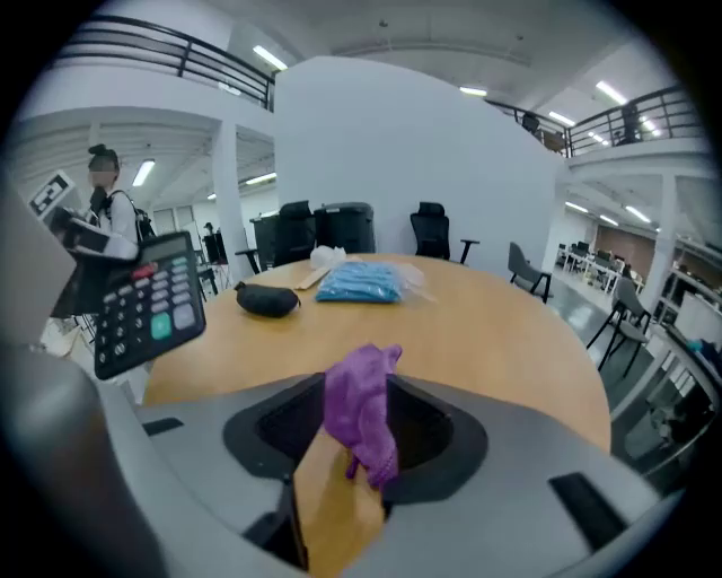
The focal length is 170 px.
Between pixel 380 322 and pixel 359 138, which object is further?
pixel 359 138

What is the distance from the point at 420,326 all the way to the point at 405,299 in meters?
0.098

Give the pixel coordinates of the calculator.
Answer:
(147, 300)

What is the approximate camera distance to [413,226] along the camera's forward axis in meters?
1.749

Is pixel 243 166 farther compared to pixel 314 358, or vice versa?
pixel 243 166

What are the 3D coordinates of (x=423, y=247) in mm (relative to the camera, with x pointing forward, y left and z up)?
(1557, -656, 428)

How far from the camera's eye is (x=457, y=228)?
1815mm

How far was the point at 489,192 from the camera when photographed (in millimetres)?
1530

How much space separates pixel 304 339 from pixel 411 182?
2135 mm

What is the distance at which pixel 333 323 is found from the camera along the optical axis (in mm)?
316

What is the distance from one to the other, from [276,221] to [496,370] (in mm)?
1867

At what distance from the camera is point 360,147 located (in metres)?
1.702

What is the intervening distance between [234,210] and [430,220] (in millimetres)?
2335

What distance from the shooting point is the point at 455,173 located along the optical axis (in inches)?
61.32

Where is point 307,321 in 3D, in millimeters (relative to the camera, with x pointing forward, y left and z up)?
(324, 95, -58)

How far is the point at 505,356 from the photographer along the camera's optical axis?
214mm

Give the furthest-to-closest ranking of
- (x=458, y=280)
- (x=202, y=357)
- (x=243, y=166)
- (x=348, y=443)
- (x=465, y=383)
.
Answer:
(x=243, y=166), (x=458, y=280), (x=202, y=357), (x=465, y=383), (x=348, y=443)

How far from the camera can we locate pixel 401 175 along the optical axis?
1.738 m

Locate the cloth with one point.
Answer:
(362,413)
